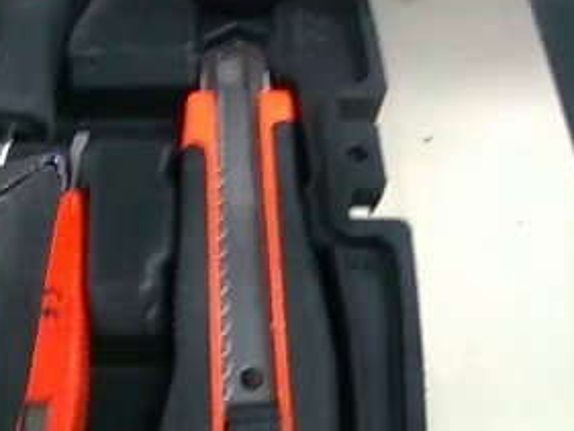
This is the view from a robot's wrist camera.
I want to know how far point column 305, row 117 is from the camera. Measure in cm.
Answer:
About 21.0 cm from the camera.
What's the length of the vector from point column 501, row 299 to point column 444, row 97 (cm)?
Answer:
Just about 6.7 cm.
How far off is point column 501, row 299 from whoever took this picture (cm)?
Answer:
20.5 cm or so.
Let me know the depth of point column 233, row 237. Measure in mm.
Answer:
Somewhere near 193 mm.
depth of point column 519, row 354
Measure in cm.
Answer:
Its depth is about 19.7 cm.
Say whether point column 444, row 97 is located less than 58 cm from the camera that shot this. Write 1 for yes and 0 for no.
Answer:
1
